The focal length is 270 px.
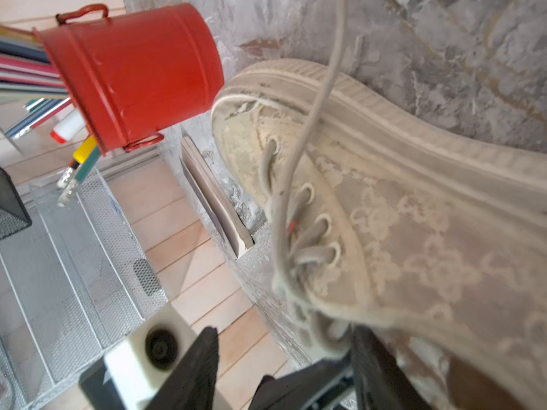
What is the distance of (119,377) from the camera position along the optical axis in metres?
0.132

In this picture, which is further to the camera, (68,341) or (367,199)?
(68,341)

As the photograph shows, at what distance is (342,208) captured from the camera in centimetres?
10.4

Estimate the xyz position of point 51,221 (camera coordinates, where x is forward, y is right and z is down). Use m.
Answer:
(0.534, -0.415, 0.027)

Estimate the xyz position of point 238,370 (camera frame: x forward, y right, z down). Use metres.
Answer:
(0.628, -0.076, 0.340)

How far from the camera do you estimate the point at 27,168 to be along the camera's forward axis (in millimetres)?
553

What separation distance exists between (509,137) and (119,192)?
738 mm

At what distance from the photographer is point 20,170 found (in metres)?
0.548

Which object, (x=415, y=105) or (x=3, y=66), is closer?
(x=415, y=105)

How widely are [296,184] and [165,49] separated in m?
0.176

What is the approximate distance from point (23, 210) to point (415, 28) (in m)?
0.631

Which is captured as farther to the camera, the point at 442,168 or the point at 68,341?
the point at 68,341

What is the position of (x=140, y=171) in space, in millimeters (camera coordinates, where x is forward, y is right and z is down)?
(700, -335, -81)

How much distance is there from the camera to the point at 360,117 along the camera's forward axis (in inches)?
4.57

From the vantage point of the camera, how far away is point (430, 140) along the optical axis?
0.354ft

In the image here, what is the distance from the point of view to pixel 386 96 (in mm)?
127

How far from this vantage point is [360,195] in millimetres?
101

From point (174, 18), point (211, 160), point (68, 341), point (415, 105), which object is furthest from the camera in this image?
point (68, 341)

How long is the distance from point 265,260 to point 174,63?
0.885 feet

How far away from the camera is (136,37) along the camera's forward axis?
0.210 m

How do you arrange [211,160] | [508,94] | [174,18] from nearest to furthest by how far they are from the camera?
[508,94] → [174,18] → [211,160]

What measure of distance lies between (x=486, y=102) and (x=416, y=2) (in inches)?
1.77

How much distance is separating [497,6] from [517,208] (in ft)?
0.203
